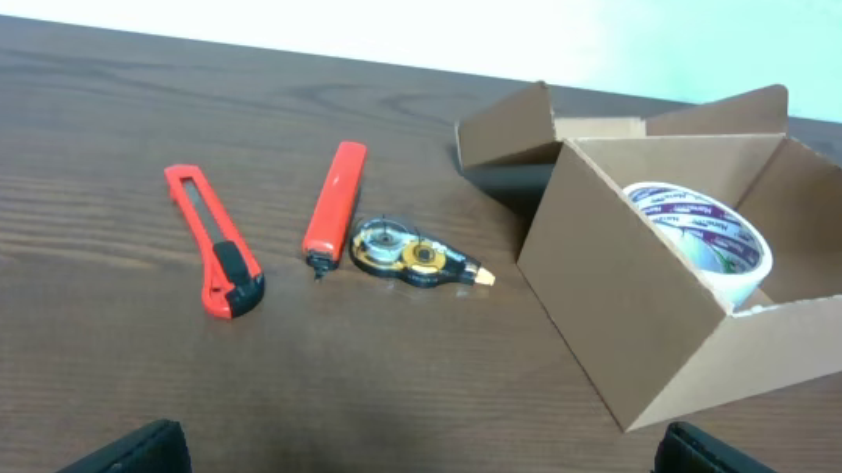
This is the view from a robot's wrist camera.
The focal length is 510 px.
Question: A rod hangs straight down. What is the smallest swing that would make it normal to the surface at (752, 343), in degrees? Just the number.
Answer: 89

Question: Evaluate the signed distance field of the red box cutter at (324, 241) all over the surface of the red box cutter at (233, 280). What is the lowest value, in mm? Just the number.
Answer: 25

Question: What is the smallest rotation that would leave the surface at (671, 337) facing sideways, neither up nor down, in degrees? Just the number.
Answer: 4

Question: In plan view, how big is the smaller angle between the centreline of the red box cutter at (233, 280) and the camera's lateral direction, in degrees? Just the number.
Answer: 62

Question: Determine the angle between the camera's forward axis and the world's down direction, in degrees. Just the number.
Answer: 51

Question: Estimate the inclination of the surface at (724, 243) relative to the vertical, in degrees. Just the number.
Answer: 14

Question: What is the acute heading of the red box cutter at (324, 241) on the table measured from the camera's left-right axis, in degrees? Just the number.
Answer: 83

